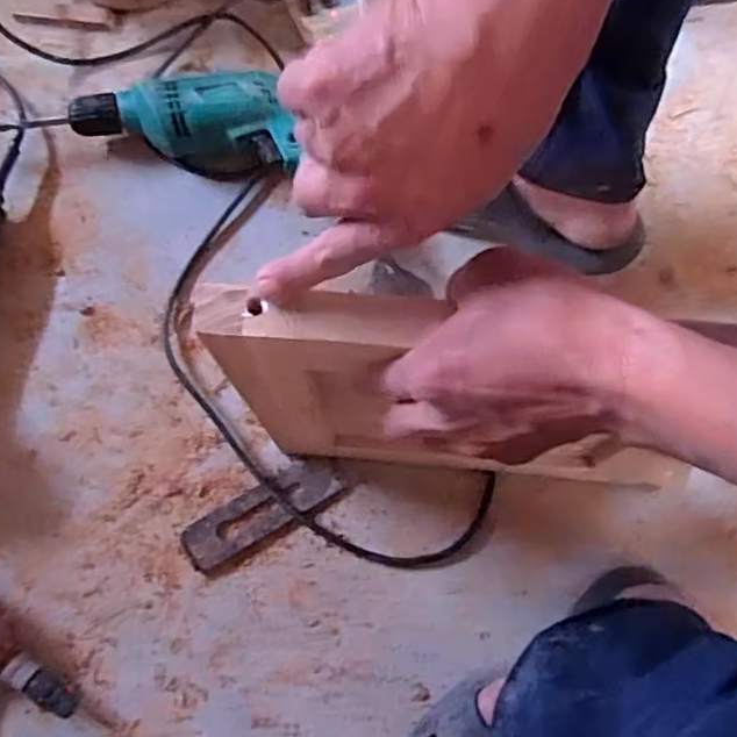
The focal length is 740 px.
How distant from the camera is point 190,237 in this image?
750 millimetres

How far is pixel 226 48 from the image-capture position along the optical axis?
81.4 centimetres

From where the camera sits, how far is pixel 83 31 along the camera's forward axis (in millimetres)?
818

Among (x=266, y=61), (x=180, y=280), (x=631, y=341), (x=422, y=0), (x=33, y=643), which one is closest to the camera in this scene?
(x=422, y=0)

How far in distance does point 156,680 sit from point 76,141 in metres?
0.535

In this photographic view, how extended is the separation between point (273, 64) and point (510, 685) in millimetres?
666

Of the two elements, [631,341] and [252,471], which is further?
[252,471]

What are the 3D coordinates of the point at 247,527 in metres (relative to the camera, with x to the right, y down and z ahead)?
(-0.110, 0.143, 0.669)

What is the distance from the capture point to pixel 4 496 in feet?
2.185

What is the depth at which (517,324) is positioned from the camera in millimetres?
316

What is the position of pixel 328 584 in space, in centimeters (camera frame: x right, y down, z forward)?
(-3.6, 19.2, 65.9)

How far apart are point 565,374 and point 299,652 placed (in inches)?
17.17

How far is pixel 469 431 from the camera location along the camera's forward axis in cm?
34.6

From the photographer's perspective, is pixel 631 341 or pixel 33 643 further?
pixel 33 643

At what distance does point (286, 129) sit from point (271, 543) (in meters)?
0.397

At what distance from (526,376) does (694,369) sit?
2.61 inches

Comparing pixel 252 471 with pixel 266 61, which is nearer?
pixel 252 471

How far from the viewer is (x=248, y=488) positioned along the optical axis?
2.220ft

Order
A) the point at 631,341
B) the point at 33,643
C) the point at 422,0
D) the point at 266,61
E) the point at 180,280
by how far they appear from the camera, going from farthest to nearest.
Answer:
the point at 266,61
the point at 180,280
the point at 33,643
the point at 631,341
the point at 422,0

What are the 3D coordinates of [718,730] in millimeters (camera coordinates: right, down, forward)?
(135, 139, 285)

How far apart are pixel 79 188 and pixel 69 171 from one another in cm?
2.6

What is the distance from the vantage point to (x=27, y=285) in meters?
0.733

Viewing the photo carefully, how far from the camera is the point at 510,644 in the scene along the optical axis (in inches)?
25.57
